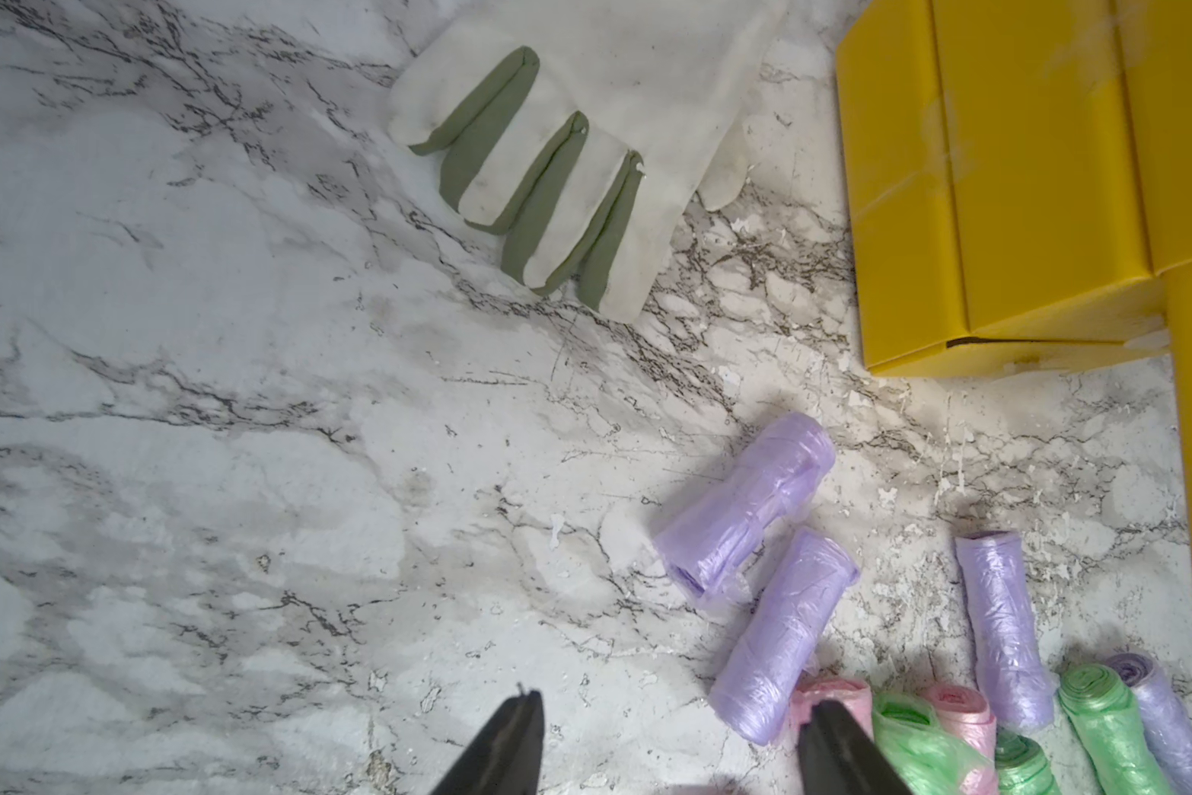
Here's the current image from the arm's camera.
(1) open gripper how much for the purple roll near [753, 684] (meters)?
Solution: roughly 0.032 m
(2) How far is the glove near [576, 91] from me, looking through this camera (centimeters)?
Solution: roughly 26.5 cm
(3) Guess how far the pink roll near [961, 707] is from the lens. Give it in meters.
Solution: roughly 0.285 m
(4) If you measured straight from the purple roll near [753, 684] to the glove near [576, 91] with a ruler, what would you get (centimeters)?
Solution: roughly 29.1 cm
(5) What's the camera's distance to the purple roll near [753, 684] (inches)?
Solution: roughly 9.5 in
